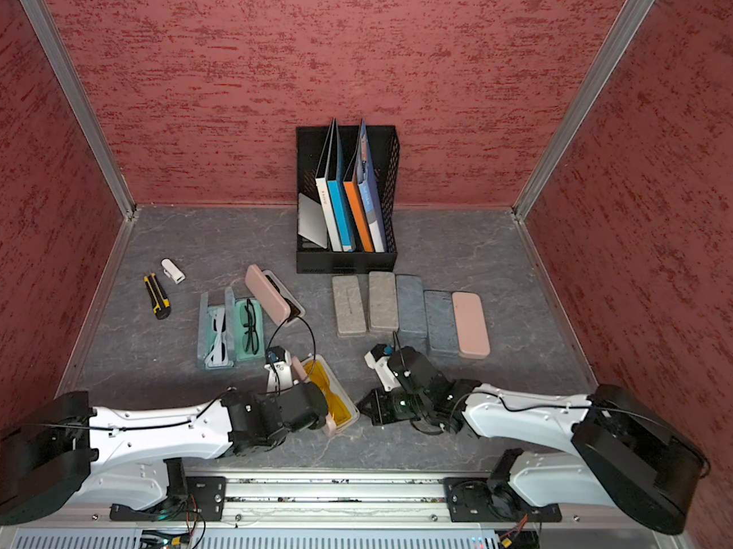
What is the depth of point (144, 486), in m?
0.588
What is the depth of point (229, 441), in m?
0.541
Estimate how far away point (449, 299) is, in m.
1.002
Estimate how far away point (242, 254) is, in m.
1.122
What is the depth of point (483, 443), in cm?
82.6
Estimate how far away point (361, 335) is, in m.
0.949
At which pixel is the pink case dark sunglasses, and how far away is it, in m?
(284, 310), 0.926 m
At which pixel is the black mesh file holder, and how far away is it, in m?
(313, 257), 1.029 m
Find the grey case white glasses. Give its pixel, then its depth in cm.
(216, 323), 96.1 cm
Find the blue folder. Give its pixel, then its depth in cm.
(376, 222), 94.7 cm
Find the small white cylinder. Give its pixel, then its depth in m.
(171, 270), 1.053 m
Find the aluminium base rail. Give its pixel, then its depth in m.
(469, 500), 0.751 m
